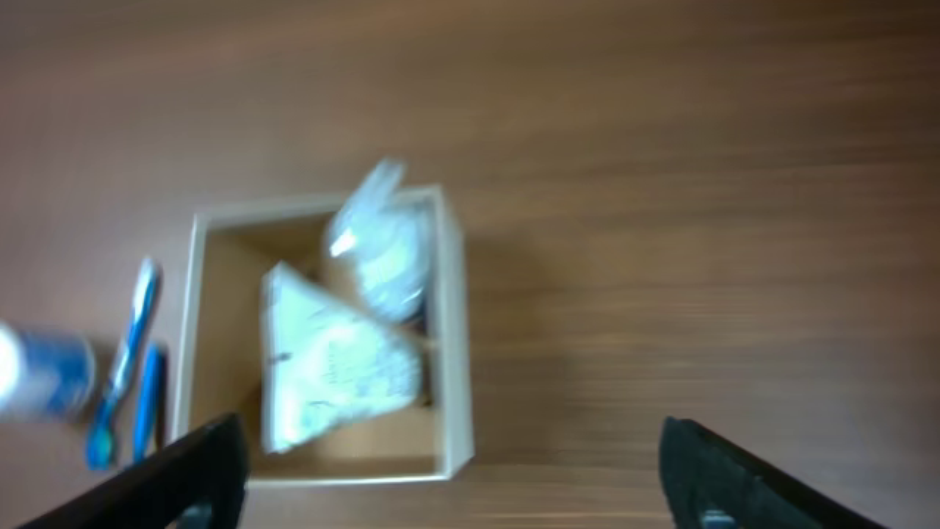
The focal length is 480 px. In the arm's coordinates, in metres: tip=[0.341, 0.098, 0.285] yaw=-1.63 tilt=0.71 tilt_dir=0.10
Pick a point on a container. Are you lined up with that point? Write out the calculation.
Container: at (409, 445)
Where the gripper would land if lowered vertically: (518, 408)
Error right in the image ~ -0.090 m
Error up in the image ~ -0.031 m
Image right, in the arm's axes = (cos(yaw), sin(yaw)) = (cos(-1.63), sin(-1.63)) = (-0.059, -0.998)
Image up, in the arm's axes = (-sin(yaw), cos(yaw)) = (0.998, -0.059)
Move = error right * image right + error up * image up = -0.090 * (-0.059, -0.998) + (-0.031) * (0.998, -0.059) = (-0.026, 0.092) m
Target = tip + move = (0.341, 0.098) + (-0.026, 0.092) = (0.315, 0.190) m
Length of the move = sqrt((-0.026)**2 + 0.092**2) = 0.096 m
Lined up (within 0.02 m)? 0.096 >= 0.02, so no
